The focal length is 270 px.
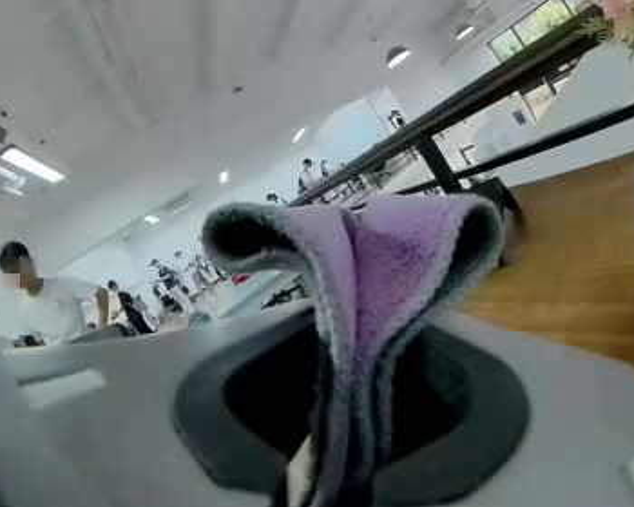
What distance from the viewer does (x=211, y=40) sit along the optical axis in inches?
151.83

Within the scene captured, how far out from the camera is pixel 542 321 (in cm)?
43.1

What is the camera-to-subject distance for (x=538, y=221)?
62.5 centimetres

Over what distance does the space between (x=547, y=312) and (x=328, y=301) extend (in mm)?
561

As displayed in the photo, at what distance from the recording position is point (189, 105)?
17.609 ft

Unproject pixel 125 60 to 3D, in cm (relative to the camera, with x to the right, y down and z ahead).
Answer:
(-321.8, -278.6, 328.4)

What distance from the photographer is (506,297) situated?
1.816 feet

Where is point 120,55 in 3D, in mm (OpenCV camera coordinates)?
(-3210, -2765, 3115)

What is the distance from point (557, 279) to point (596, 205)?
9.33 inches

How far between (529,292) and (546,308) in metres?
0.070

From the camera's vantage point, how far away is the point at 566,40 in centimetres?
35.7

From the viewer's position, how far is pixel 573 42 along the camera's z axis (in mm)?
348

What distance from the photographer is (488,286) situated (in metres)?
0.631

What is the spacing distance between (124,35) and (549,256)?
512.2 cm

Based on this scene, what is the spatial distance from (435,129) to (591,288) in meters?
0.754

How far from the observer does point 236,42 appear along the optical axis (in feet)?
13.798

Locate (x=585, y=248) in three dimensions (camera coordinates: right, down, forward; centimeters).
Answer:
(55.3, 3.1, 42.8)
